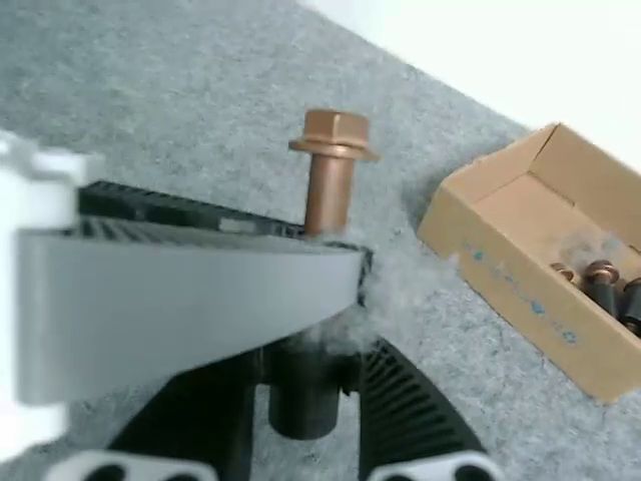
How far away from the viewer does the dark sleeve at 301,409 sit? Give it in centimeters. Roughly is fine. 12
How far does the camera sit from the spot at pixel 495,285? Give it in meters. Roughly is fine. 0.28
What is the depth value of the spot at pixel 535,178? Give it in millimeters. 391
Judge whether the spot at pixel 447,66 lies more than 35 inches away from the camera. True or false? False.
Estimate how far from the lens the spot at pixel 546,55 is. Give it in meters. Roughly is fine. 0.41
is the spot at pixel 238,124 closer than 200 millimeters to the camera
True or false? False.
